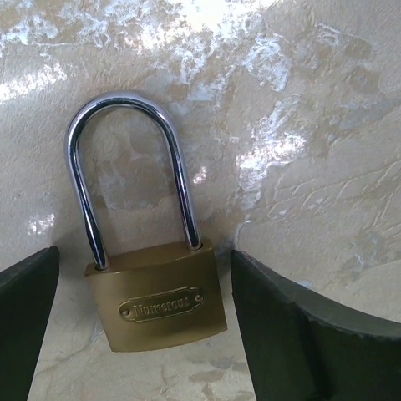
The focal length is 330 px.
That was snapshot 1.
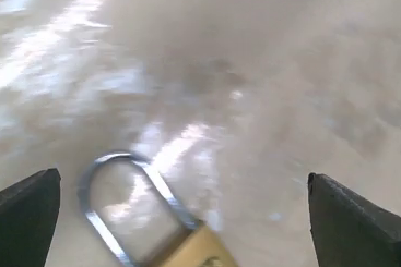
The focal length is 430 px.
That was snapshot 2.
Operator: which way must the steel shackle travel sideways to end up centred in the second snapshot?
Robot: right
